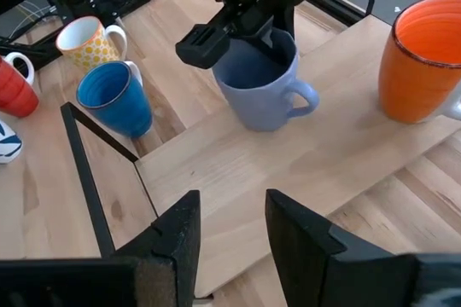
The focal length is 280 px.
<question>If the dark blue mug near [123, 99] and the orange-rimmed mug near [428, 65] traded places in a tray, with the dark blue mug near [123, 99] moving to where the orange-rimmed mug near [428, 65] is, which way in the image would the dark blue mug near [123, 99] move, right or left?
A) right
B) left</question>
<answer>A</answer>
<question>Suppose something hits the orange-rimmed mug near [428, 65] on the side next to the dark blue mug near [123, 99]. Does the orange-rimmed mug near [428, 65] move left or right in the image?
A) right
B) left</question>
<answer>A</answer>
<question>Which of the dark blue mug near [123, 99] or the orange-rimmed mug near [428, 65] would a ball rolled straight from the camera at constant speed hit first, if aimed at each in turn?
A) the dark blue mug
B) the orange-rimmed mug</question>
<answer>B</answer>
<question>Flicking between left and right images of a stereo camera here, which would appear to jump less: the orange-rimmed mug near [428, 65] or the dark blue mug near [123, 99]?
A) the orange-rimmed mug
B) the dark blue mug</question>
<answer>B</answer>
